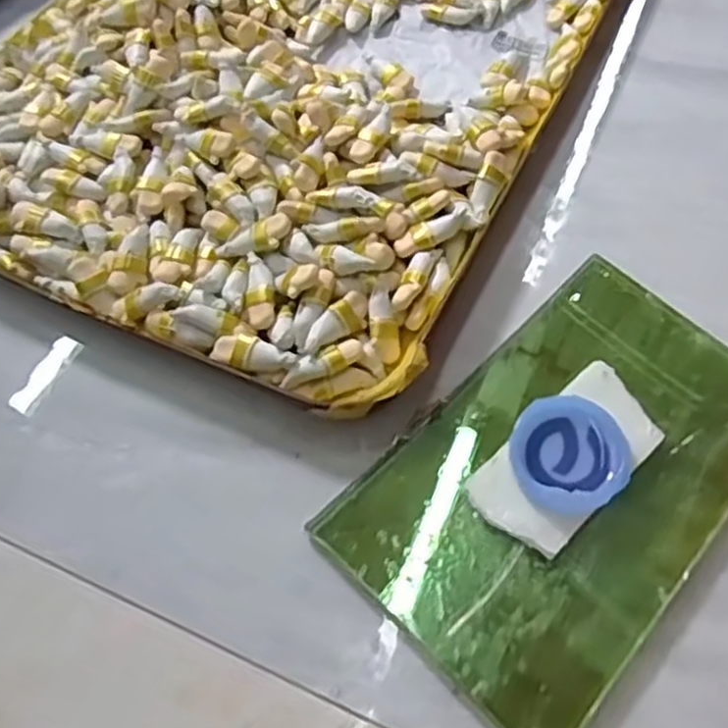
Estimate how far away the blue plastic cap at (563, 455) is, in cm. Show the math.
Edges: (508, 455), (633, 456)
Physical size ≈ 2.9 cm
Size in the image = √((633 − 508)² + (456 − 455)²) = 125 px
Focal length ≈ 740 px
Depth = focal length × physical size ÷ size in the image = 740 × 2.9 ÷ 125 = 17.2 cm
